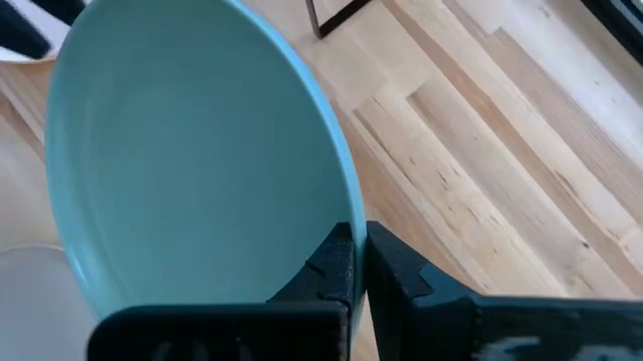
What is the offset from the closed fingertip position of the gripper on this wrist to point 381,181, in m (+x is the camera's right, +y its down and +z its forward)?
(0.040, -0.019, 0.202)

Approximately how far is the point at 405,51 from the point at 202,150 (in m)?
0.242

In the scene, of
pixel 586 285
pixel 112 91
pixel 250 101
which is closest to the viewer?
pixel 250 101

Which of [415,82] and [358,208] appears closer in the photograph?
[358,208]

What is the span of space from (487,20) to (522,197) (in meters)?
0.171

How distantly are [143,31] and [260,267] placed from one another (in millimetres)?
110

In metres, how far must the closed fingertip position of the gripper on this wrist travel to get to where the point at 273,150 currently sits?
0.046

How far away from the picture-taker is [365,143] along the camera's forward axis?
0.313 m

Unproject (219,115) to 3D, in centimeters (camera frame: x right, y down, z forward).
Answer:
(-4.5, -2.7, 13.4)

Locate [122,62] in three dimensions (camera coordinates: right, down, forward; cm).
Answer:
(-9.1, -5.3, 14.3)

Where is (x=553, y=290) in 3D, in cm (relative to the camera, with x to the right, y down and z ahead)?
(20.7, 10.1, 29.8)

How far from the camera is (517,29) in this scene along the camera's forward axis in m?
0.307

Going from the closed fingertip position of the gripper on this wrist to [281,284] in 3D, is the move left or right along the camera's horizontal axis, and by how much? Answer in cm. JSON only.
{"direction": "left", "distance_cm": 3.0}

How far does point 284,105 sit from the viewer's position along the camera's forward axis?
117 millimetres

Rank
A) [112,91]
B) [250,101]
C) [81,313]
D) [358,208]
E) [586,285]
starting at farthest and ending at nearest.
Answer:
[81,313], [586,285], [112,91], [250,101], [358,208]

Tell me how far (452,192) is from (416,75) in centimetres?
11.6

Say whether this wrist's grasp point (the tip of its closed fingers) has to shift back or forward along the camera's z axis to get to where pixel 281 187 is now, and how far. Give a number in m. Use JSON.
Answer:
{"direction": "forward", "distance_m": 0.018}

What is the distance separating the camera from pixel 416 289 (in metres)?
0.064

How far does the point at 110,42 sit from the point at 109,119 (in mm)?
37

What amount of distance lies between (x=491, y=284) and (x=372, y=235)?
26.3cm

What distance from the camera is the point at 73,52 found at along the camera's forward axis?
0.471ft

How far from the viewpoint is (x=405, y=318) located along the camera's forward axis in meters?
0.064

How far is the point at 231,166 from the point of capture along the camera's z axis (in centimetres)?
13.8

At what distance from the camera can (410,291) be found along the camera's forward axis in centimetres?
6.3

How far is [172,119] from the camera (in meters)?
0.145

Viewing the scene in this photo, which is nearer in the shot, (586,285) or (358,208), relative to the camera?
(358,208)
